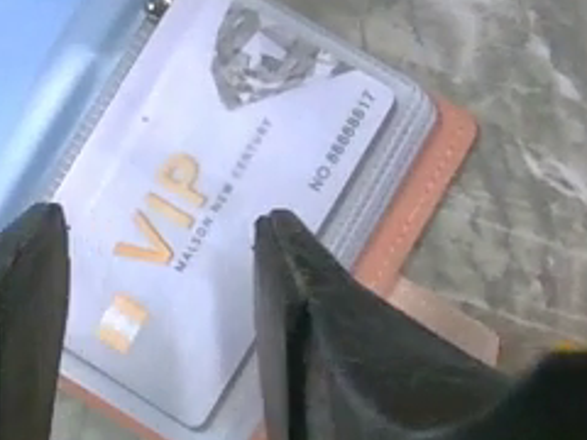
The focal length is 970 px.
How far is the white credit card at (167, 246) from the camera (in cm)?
21.3
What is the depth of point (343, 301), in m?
0.100
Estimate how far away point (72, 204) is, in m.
0.214
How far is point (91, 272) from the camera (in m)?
0.212
